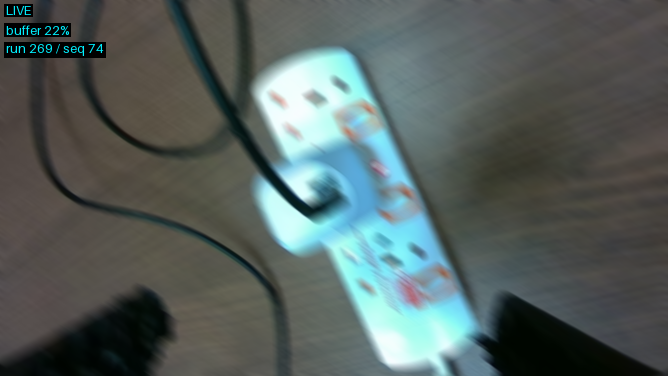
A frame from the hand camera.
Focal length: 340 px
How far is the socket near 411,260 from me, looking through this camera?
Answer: 20.2 cm
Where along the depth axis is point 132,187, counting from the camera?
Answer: 29.2 cm
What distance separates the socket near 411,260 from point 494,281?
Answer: 6.0 cm
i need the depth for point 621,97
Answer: 17.8 cm
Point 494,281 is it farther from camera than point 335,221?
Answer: Yes
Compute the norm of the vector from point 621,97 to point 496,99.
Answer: 6.1 cm
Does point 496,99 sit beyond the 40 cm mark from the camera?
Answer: No
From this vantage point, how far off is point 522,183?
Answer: 20.0 cm
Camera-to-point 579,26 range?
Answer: 17.7 cm
